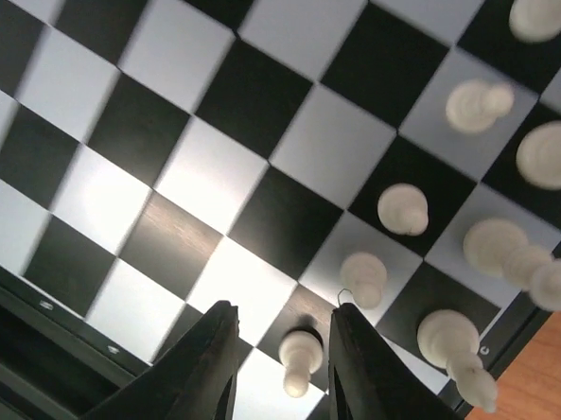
Is the white pawn @ [477, 102] located at the right of the gripper, in this picture? Reply YES or NO. YES
tcp to the white pawn @ [477, 102] along the approach axis, how far
In cm, please. about 3.4 cm
How far is the white pawn @ [477, 102] from the tool's pointing line, up or down, in the wrist camera image (cm)? 5.0 cm up
